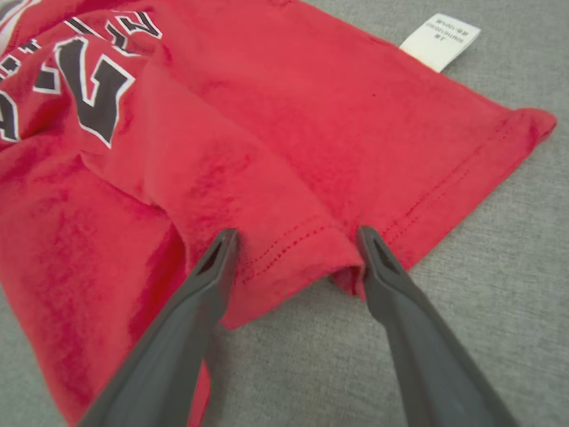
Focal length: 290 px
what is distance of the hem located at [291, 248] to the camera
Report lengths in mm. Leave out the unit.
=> 109
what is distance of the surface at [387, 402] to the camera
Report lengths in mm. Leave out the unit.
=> 108
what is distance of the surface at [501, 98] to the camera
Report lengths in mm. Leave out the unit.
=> 152
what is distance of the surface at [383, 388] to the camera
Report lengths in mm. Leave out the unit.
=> 110
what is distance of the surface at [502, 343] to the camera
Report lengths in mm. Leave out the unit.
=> 108
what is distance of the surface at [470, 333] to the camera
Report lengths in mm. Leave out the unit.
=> 111
